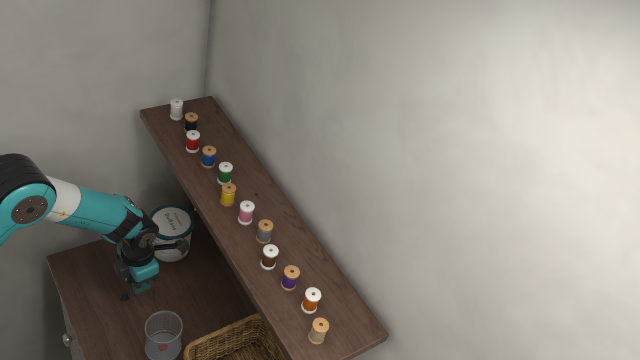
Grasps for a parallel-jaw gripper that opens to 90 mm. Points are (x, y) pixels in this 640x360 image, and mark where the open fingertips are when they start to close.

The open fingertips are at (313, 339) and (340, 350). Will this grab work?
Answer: No

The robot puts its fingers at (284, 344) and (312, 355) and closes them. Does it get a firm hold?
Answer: No

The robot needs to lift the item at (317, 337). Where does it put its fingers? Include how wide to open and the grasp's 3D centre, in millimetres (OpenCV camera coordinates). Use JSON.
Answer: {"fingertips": [[303, 329], [330, 340]], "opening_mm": 49, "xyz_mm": [-4, 260, 940]}

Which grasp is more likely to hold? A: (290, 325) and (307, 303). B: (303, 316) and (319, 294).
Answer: B

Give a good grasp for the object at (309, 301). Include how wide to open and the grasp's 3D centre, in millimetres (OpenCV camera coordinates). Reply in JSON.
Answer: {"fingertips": [[296, 299], [322, 308]], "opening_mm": 48, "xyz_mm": [-18, 217, 980]}

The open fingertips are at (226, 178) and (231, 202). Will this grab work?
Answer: No

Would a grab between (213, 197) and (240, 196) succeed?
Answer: Yes

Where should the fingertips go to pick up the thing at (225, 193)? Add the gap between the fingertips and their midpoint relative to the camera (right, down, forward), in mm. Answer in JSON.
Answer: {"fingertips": [[215, 197], [239, 200]], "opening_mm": 47, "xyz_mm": [-184, 37, 1115]}

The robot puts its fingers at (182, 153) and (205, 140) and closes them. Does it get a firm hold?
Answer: Yes

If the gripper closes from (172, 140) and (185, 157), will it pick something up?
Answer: No

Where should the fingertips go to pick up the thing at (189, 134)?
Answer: [[181, 144], [203, 145]]

